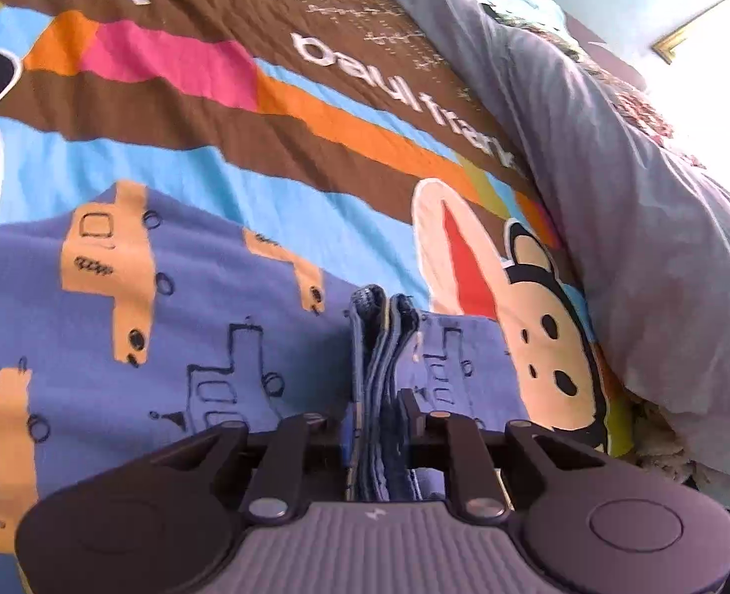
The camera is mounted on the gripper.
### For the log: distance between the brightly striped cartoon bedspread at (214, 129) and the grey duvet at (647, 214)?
About 0.481 metres, straight-line.

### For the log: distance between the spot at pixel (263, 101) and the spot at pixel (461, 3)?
About 0.695 metres, straight-line.

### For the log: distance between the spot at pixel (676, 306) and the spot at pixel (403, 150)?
About 0.368 metres, straight-line.

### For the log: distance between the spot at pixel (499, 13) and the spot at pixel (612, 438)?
About 1.084 metres, straight-line.

